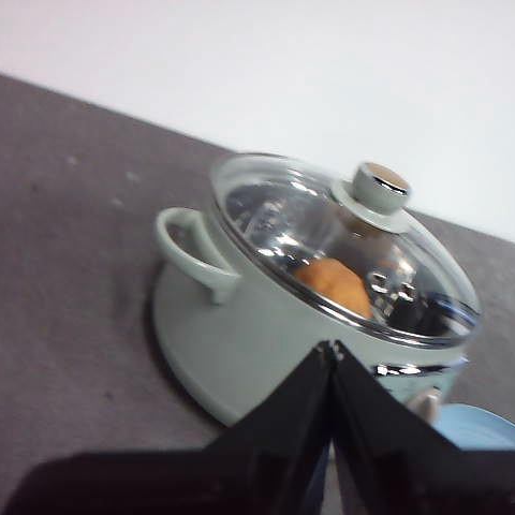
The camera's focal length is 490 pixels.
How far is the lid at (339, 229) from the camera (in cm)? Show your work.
True size ≈ 23.5 cm
Edge pixels: (230, 157), (476, 321)
Apparent size = √((476 − 230)² + (321 − 157)²) = 296 px
Depth = focal length × true size ÷ apparent size = 490 × 23.5 ÷ 296 = 38.9 cm
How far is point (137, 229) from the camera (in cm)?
51.4
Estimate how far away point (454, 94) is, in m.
0.93
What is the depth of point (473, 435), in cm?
47.3
